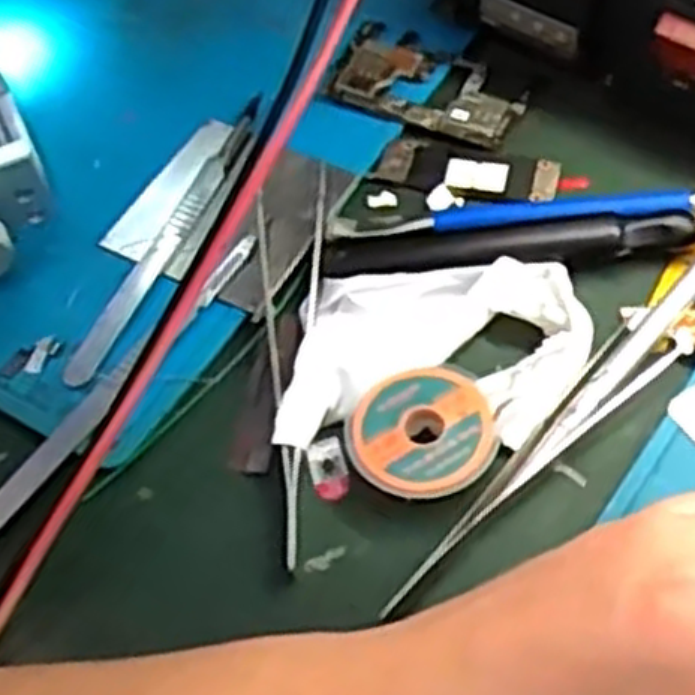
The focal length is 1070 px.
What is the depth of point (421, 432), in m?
0.320
